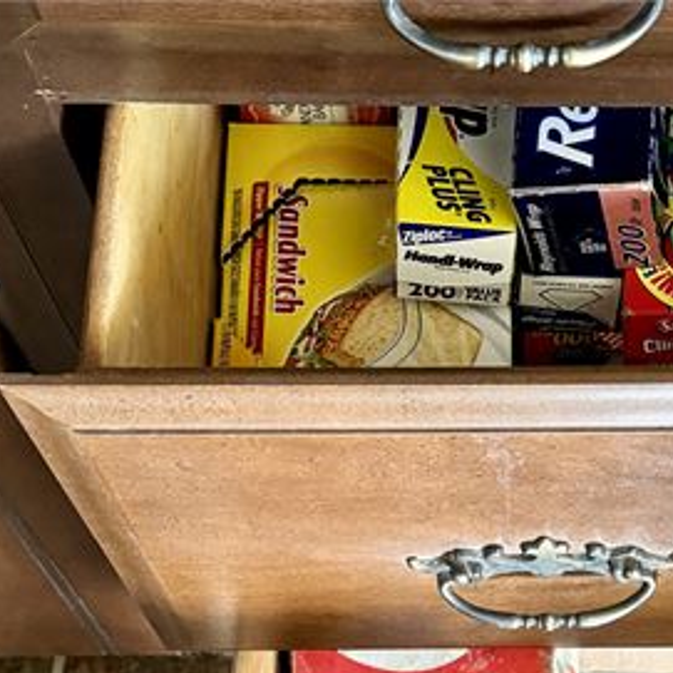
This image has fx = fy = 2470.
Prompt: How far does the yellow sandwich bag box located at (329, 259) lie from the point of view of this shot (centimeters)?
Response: The camera is 115.5 cm from the yellow sandwich bag box located at (329, 259).

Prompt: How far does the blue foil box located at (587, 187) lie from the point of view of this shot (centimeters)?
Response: The camera is 109.2 cm from the blue foil box located at (587, 187).

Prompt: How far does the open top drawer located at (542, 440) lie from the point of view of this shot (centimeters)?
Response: The camera is 96.2 cm from the open top drawer located at (542, 440).

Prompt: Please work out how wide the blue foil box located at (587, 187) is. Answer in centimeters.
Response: Something like 6.3 cm.

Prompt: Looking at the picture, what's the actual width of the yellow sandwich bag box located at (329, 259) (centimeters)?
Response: I'd put it at 11.2 cm.

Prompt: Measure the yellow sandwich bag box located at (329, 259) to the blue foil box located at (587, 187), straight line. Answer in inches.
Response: 5.4 in or so.

